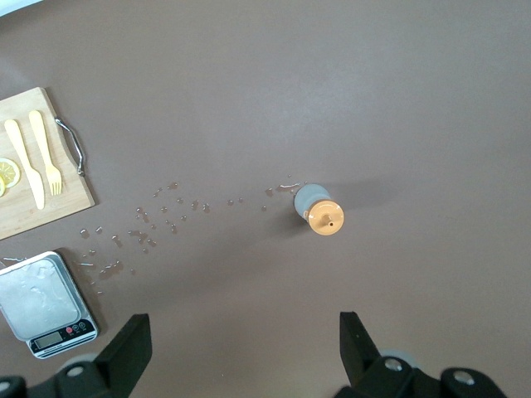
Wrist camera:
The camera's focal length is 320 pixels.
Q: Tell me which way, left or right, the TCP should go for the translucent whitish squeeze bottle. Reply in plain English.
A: Looks like right.
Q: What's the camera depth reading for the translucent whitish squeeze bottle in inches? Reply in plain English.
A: The depth is 18.8 in.
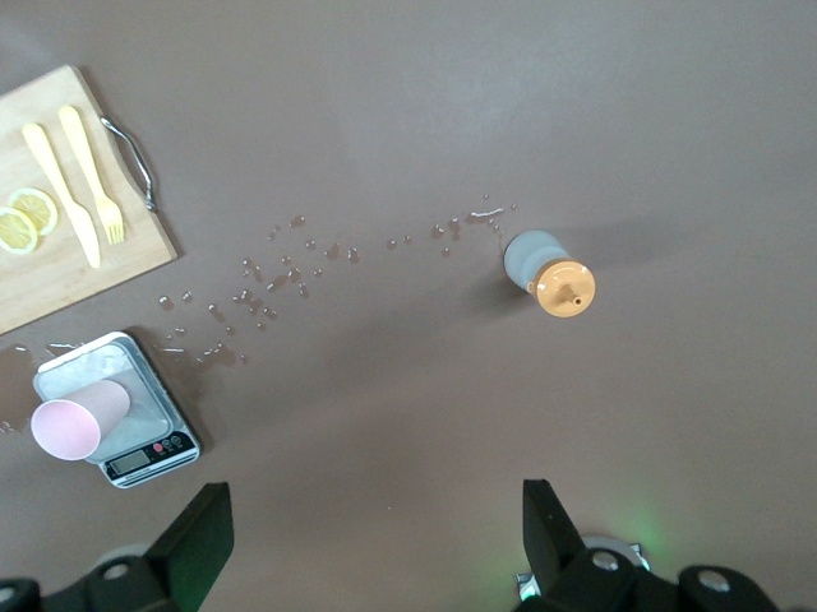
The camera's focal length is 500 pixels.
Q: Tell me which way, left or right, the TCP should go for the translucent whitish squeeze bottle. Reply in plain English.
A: Looks like right.
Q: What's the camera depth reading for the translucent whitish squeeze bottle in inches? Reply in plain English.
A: The depth is 18.6 in.
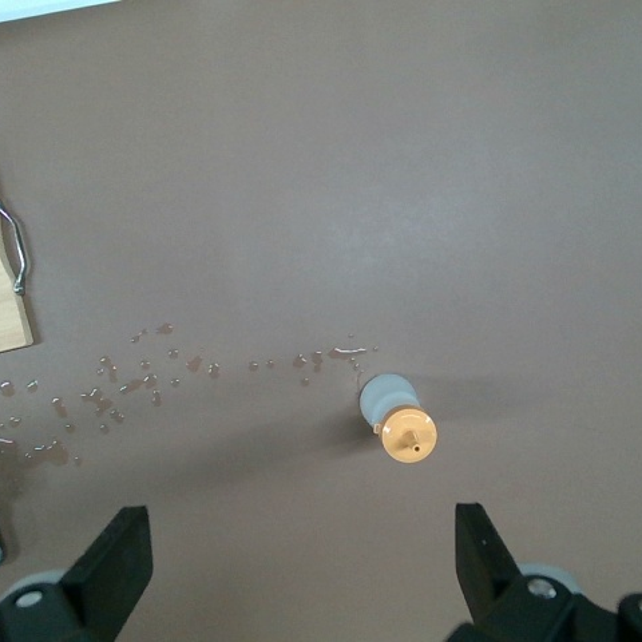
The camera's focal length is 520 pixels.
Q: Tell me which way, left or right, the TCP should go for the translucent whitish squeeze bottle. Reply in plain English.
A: Looks like right.
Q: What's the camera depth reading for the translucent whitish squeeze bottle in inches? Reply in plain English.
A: The depth is 20.7 in.
